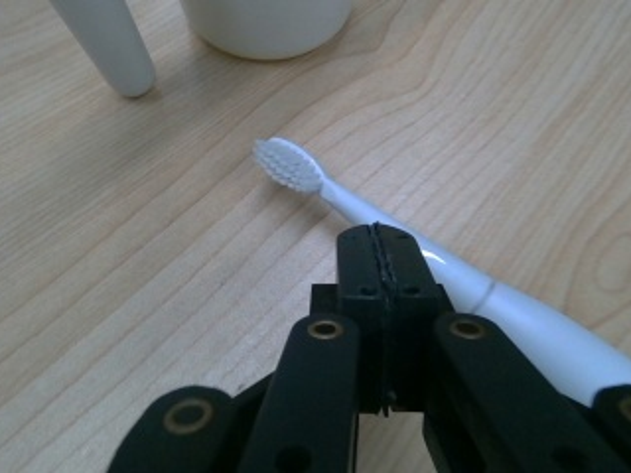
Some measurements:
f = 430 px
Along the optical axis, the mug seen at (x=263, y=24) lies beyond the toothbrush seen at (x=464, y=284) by four centimetres.
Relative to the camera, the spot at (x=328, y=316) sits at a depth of eight centimetres.
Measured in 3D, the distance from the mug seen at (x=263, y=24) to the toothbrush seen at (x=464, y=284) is eleven centimetres.
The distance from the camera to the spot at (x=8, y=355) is thirteen centimetres.
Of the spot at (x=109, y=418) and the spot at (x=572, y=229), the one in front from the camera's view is the spot at (x=109, y=418).
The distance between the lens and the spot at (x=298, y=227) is fourteen centimetres.
